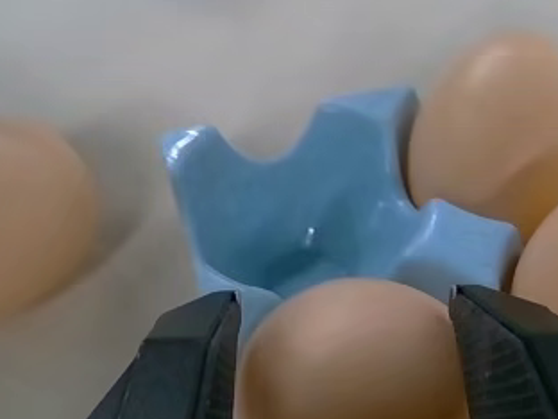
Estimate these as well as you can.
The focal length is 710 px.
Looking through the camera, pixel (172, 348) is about 3.0 inches away.
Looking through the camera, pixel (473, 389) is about 3.4 inches away.
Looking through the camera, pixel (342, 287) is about 4.0 inches away.
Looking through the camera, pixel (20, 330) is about 6.3 inches away.
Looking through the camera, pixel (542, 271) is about 4.4 inches away.
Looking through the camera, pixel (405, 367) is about 3.6 inches away.
